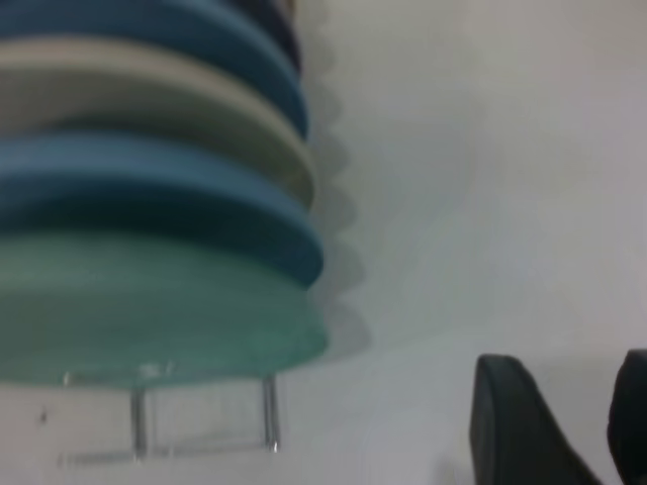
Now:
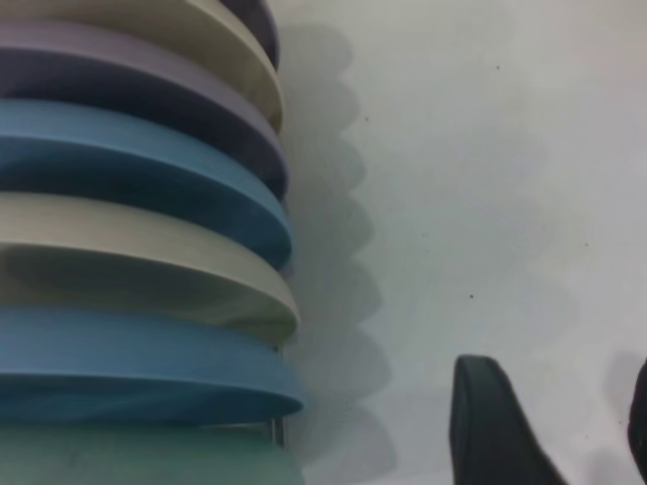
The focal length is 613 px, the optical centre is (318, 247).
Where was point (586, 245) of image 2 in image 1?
[520, 174]
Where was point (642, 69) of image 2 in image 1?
[559, 50]
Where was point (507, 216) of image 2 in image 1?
[460, 153]
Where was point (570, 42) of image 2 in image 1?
[507, 26]
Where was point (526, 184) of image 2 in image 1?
[474, 129]
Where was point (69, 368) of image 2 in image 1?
[214, 185]
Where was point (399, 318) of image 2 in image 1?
[372, 231]
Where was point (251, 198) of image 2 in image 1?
[294, 100]
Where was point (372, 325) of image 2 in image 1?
[348, 237]
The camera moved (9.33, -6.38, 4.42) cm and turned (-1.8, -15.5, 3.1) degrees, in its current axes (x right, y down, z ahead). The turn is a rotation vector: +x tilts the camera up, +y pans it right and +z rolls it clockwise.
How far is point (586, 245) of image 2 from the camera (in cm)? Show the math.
Match in image 1: (520, 174)
Lens distortion: small
With the camera's turn undone = (520, 174) rotated by (1.8, 15.5, -3.1) degrees = (723, 125)
Parallax in x = 723 - 586 = 137 px
Pixels from centre = 723 - 318 = 405 px
Depth = (focal length * move right - pixels from centre * move ahead) / parallax = (613 * 9.33 - 405 * 4.42) / 137 = (5719.29 - 1790.1) / 137 = 3929.19 / 137 = 28.7 cm
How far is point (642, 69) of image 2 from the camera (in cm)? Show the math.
Match in image 1: (559, 50)
Lens distortion: small
With the camera's turn undone = (559, 50) rotated by (1.8, 15.5, -3.1) degrees = (769, -26)
Parallax in x = 769 - 642 = 127 px
Pixels from centre = 769 - 318 = 451 px
Depth = (focal length * move right - pixels from centre * move ahead) / parallax = (613 * 9.33 - 451 * 4.42) / 127 = (5719.29 - 1993.42) / 127 = 3725.87 / 127 = 29.3 cm
